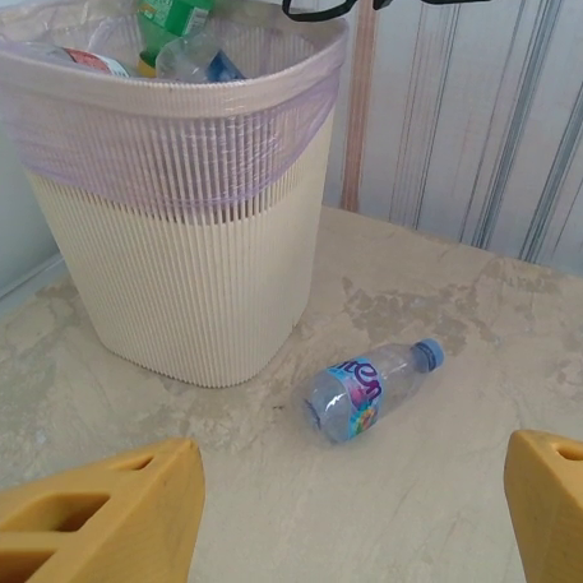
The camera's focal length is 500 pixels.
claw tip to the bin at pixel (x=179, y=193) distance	281 mm.
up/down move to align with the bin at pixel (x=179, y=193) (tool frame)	26 mm down.
